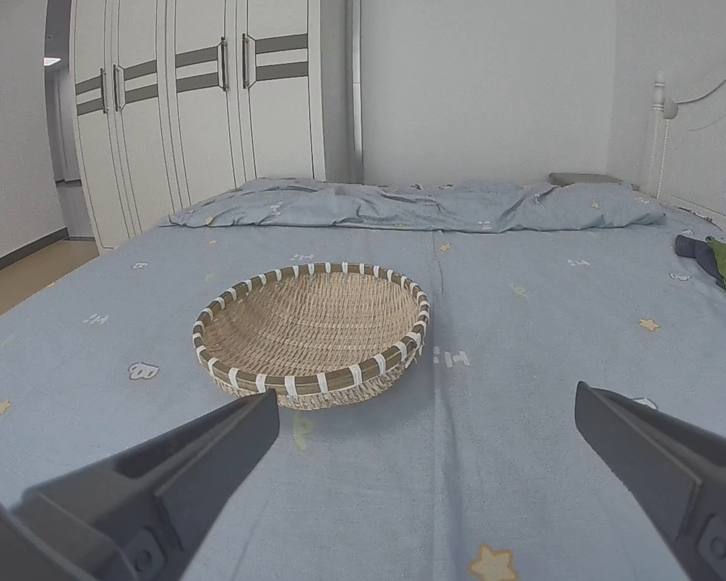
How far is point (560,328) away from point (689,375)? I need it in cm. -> 19.5
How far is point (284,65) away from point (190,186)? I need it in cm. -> 74.5
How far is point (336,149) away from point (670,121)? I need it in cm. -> 156.9
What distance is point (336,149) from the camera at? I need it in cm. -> 152.5
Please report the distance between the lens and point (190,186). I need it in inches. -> 59.6
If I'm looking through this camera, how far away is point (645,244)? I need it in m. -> 0.648
